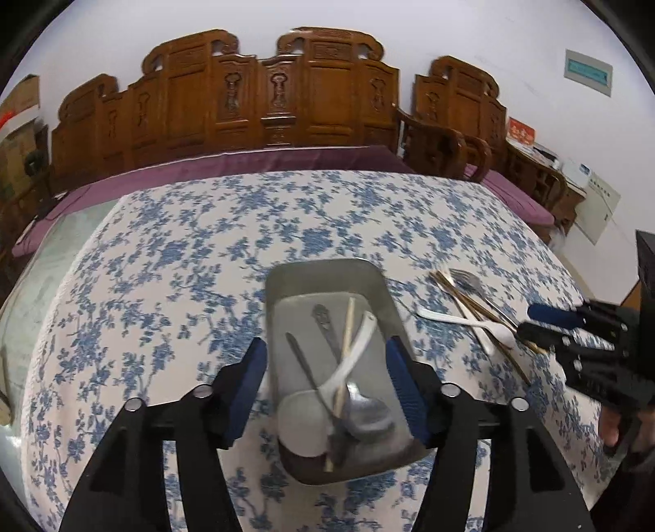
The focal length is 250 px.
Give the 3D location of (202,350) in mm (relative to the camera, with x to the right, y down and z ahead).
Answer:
(-133, 76, 237)

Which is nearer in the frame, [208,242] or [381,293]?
[381,293]

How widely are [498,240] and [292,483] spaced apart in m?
0.546

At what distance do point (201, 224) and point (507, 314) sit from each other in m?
0.517

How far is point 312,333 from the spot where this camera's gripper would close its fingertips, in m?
0.136

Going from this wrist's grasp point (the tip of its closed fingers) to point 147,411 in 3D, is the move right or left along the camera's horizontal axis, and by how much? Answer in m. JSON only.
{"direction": "left", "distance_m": 0.060}

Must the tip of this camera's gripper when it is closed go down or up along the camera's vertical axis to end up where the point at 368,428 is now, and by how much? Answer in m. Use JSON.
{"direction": "down", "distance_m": 0.093}

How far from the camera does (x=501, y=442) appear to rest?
5.2 centimetres

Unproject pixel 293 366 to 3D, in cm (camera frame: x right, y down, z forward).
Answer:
(-3.3, 8.6, 23.5)

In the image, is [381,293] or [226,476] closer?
[226,476]

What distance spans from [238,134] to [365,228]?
955 mm

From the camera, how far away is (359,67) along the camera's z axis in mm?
900

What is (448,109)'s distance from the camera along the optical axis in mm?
1053

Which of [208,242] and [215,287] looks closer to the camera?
[215,287]

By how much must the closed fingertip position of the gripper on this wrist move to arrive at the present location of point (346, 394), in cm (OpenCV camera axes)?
(1.8, 7.2, 8.3)

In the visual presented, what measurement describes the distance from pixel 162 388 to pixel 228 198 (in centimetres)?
37.7

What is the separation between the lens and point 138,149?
0.886m

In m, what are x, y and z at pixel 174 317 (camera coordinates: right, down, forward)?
(-0.184, 0.047, 0.260)

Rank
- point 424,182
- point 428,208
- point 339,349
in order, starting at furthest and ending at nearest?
point 424,182
point 428,208
point 339,349

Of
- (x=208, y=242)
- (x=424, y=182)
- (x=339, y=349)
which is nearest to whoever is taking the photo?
(x=339, y=349)

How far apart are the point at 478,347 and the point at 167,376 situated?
35.6cm

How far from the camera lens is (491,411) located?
0.064m

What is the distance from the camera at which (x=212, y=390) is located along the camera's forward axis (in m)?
0.075

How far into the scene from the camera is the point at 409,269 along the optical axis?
1.150ft

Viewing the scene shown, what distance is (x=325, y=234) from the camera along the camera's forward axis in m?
0.391

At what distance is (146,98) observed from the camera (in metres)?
0.761

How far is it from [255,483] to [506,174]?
5.908ft
